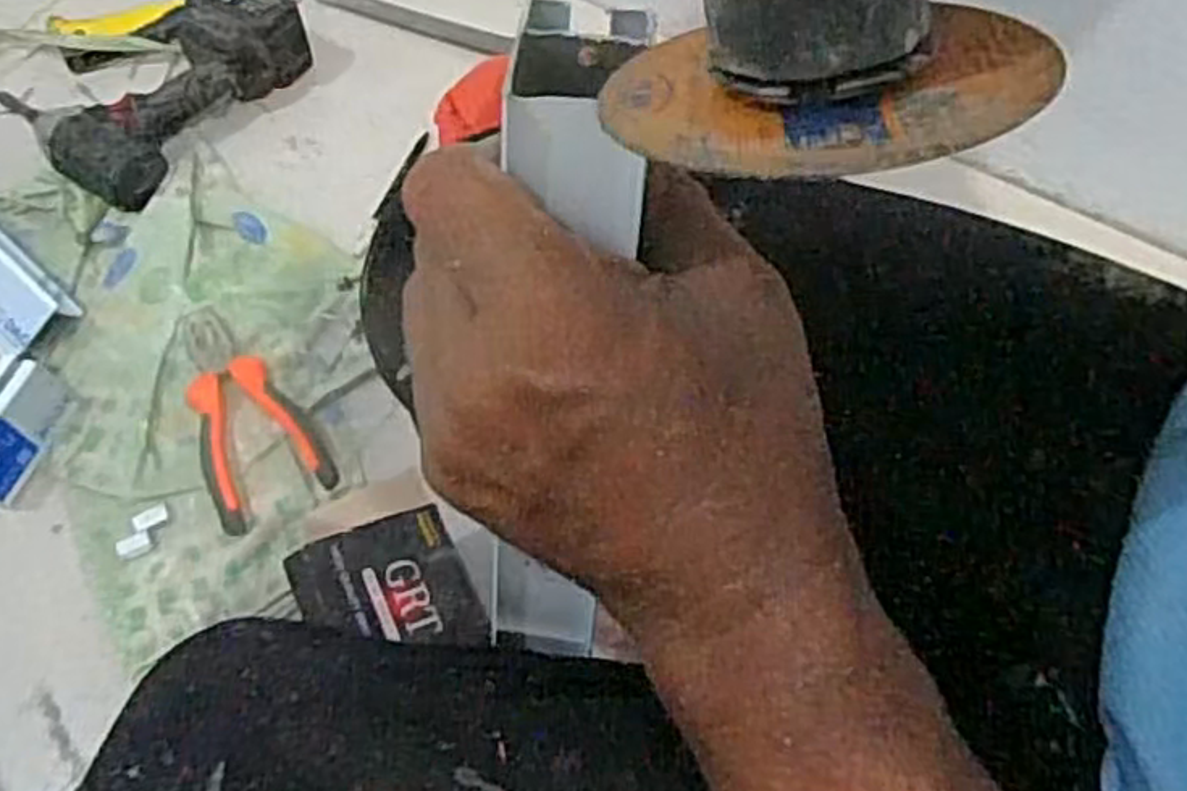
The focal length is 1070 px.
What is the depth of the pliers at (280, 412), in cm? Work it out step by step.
Edges: (255, 354), (324, 490)
Real size across the view: about 11.7 cm
Size in pixels = sqrt((324 - 255)^2 + (490 - 354)^2) = 153 px
Distance = focal length * real size / size in pixels = 1070 * 11.7 / 153 = 81.8 cm
